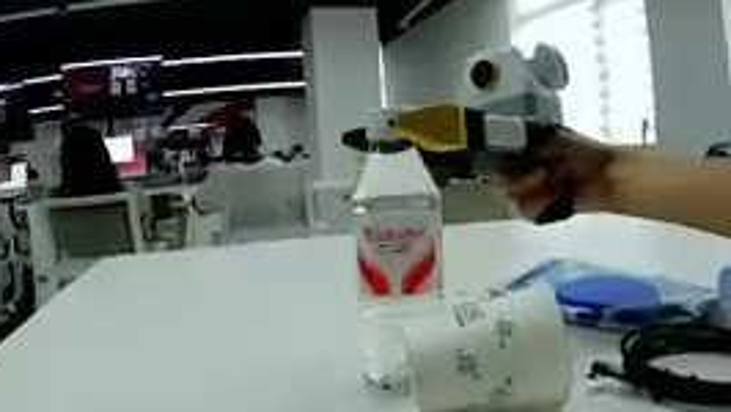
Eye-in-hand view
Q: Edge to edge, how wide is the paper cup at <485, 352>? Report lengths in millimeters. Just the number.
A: 62
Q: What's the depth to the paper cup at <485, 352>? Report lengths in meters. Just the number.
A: 0.307
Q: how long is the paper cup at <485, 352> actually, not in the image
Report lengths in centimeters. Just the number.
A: 8.9
